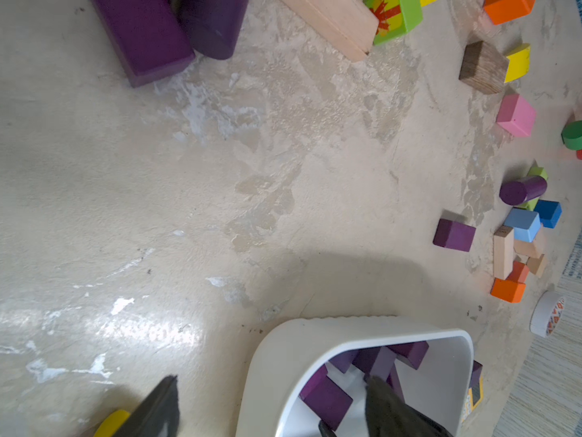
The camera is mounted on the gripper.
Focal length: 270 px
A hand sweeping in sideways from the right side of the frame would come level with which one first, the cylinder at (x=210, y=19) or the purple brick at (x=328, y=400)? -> the purple brick
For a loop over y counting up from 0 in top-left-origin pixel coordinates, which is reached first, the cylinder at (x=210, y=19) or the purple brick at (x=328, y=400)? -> the cylinder
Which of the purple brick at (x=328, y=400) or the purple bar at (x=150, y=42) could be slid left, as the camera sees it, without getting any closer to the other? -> the purple bar
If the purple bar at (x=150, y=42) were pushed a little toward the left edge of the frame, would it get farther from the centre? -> yes
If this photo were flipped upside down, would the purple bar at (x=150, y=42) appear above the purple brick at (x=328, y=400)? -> no
